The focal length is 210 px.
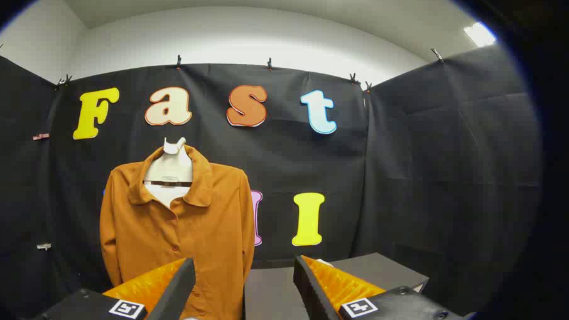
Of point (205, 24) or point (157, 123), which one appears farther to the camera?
point (205, 24)

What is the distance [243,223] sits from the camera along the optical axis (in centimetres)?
49.0

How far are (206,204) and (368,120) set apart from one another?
42.80 inches

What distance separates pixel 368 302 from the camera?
66mm

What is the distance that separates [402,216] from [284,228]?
622mm

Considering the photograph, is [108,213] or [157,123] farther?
[157,123]

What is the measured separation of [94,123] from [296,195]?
1.128 m

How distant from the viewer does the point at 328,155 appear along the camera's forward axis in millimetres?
1081

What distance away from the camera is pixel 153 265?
386 millimetres

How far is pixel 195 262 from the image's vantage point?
1.388 feet

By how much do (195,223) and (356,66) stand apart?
1476 millimetres

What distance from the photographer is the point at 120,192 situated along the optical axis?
0.405 metres

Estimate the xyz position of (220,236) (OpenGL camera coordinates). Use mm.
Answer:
(-153, -216, -455)

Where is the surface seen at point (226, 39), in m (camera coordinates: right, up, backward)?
(-0.313, 0.878, -1.038)

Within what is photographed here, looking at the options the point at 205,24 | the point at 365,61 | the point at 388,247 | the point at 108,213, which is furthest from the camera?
the point at 365,61

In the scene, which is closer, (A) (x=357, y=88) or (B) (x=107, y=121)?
(B) (x=107, y=121)

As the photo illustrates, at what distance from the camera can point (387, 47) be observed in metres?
1.487

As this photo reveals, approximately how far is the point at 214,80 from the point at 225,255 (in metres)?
0.932

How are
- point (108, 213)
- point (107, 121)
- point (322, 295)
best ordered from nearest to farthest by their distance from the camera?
point (322, 295)
point (108, 213)
point (107, 121)

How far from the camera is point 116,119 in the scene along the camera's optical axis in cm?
74.5

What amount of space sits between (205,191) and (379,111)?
3.656 feet

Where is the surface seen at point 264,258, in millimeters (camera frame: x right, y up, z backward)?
(-83, -561, -909)

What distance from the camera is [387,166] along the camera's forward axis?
103.4 cm
